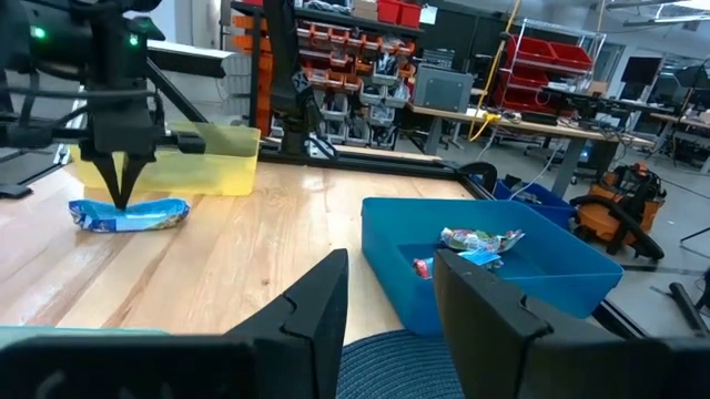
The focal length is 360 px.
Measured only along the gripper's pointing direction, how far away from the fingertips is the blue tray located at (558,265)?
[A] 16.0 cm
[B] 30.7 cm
B
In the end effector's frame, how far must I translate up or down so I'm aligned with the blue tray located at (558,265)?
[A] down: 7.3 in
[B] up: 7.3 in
A
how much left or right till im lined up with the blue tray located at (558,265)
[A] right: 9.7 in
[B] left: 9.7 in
A
